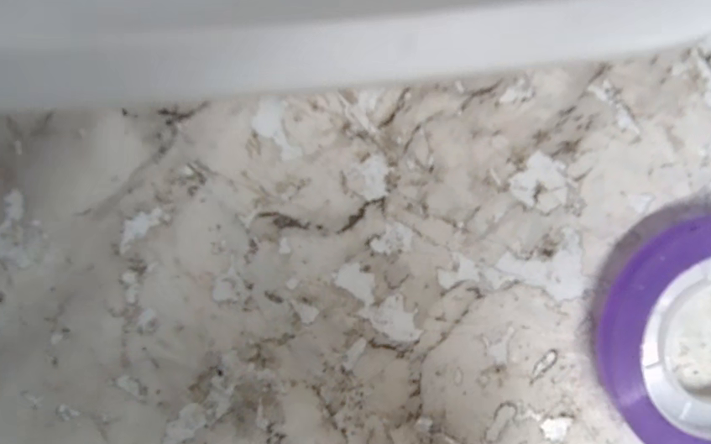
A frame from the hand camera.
- The spot at pixel (57, 178): less than 2 inches from camera?
- no
- Distance from the spot at pixel (132, 418) to the spot at pixel (57, 178), in inches? Roughly is fine.
- Straight line: 2 inches.
- The spot at pixel (150, 231) is how far from the spot at pixel (681, 421), in inches? Roughly is fine.
- Approximately 5 inches.
- Determine the distance from the spot at pixel (457, 96) to the spot at pixel (56, 7). Use inches. Roughly is fine.
- Roughly 3 inches.
- Estimate depth: the spot at pixel (681, 421). Use inches. Roughly is fine.
- 5 inches or so.
- The spot at pixel (56, 7) is how far from the camera, in inches? Roughly is fine.
- Roughly 5 inches.
- i need the depth for the spot at pixel (457, 96)
Use inches. Roughly is fine.
- Roughly 5 inches.
